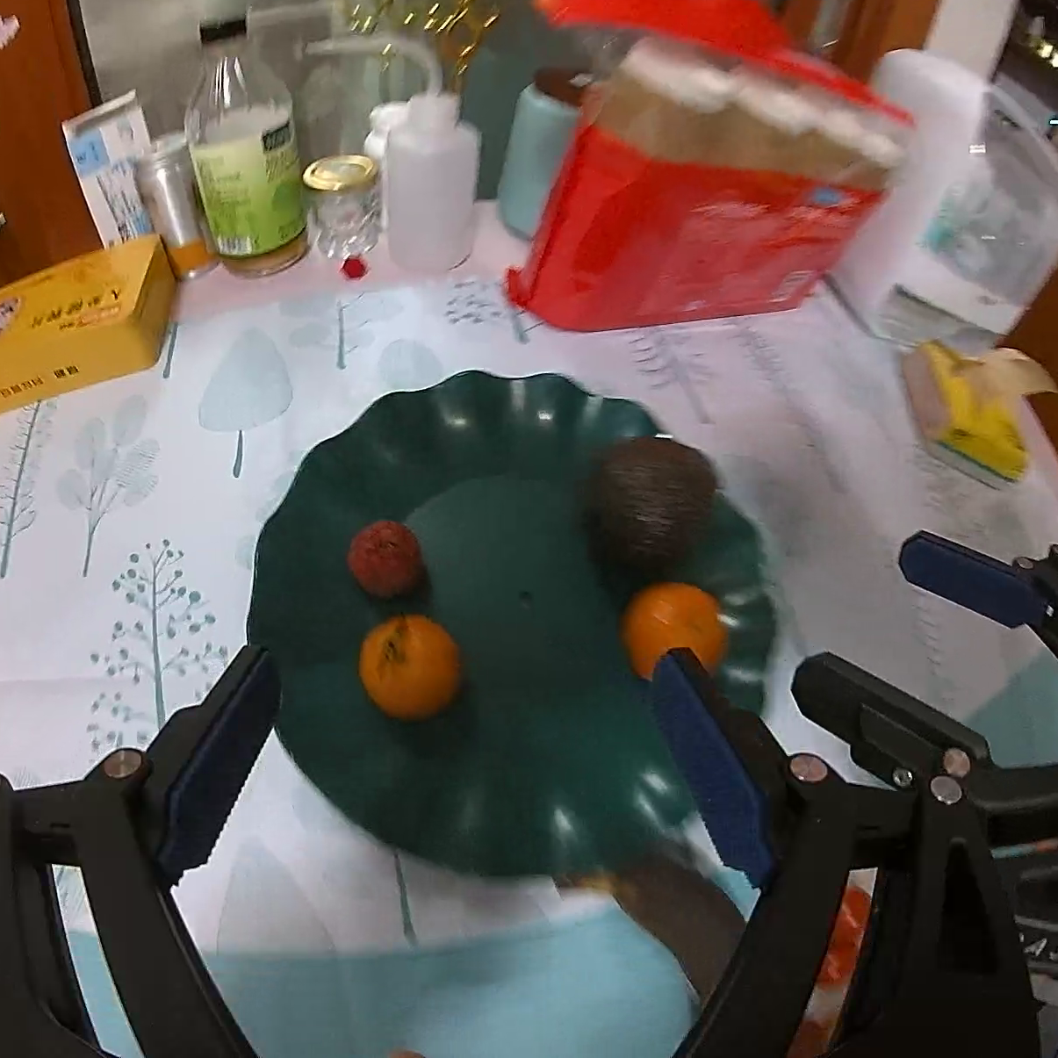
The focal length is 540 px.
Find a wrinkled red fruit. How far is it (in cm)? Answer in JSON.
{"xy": [386, 560], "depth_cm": 22.6}
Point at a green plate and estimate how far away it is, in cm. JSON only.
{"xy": [548, 770], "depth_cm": 20.9}
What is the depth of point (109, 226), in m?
0.322
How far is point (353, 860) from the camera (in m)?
0.190
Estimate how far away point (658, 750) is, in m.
0.211
